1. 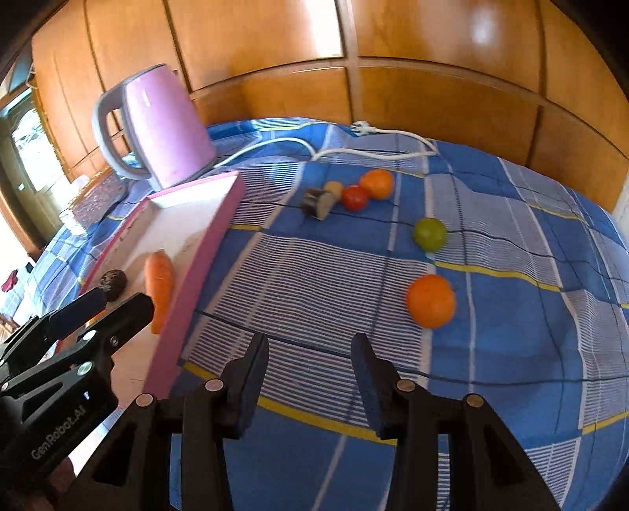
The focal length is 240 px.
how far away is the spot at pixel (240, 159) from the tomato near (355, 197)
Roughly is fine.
0.26 m
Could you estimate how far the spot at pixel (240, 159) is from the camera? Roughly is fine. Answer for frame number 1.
0.39 m
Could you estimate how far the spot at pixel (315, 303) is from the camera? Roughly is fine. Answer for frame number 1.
0.19 m
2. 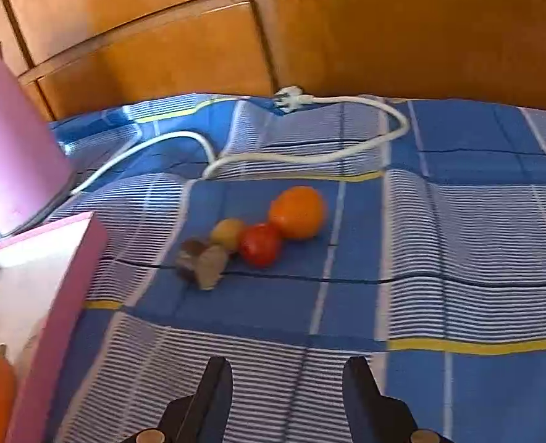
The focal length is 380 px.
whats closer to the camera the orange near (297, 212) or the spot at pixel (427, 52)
the orange near (297, 212)
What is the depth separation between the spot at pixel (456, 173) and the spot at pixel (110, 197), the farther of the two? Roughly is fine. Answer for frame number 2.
0.06 m
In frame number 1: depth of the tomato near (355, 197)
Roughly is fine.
0.25 m
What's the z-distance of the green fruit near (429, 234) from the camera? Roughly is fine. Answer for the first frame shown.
0.20 m
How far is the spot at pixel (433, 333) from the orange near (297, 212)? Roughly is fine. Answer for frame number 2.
0.12 m
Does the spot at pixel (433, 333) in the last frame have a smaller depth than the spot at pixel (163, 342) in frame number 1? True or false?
false
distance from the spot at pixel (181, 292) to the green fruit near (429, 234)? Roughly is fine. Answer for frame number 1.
0.22 m
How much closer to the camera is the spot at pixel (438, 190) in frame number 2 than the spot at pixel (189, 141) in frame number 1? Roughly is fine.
0.05 m
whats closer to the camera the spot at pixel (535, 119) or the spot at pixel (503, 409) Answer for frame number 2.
the spot at pixel (503, 409)
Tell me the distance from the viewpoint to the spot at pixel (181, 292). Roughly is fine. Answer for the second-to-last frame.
0.17 m
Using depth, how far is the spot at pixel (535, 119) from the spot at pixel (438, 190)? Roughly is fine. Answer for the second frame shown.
0.19 m
